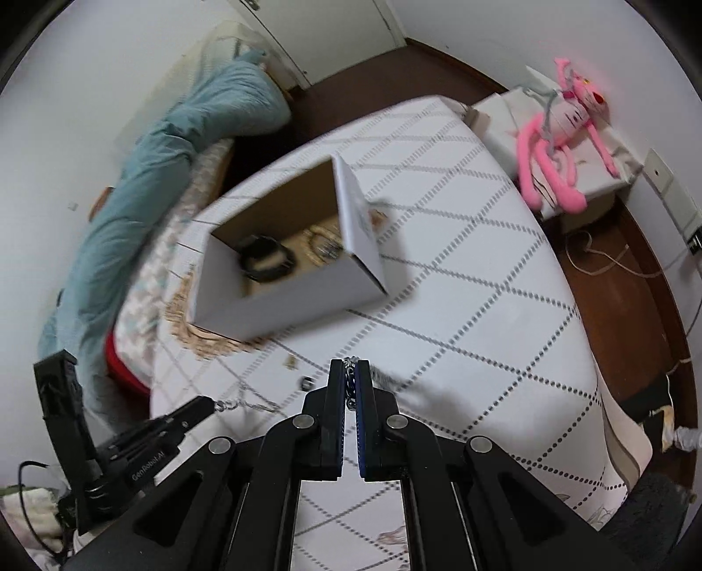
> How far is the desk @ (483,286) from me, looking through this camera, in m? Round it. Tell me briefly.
The desk @ (483,286) lies at roughly 0.19 m from the camera.
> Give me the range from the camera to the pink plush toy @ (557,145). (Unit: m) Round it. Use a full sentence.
Along the camera's viewing axis, the pink plush toy @ (557,145) is 0.43 m out.
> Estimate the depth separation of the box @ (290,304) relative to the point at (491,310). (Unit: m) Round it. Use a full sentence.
Subtracting the depth of the point at (491,310) from that of the box @ (290,304) gives 0.03 m.
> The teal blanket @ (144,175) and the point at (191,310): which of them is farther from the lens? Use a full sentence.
Ranking the teal blanket @ (144,175) and the point at (191,310) by depth, the farther comes out as the teal blanket @ (144,175).
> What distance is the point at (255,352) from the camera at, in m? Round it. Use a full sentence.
From the lens, the point at (255,352) is about 0.27 m away.
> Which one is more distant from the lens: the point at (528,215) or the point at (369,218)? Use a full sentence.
Between the point at (528,215) and the point at (369,218), the object deeper in the scene is the point at (369,218).
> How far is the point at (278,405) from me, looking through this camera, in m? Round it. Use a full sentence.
The camera sees the point at (278,405) at a depth of 0.24 m.
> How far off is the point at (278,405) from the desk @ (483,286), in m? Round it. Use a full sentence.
From the desk @ (483,286) to the point at (278,405) it is 0.21 m.
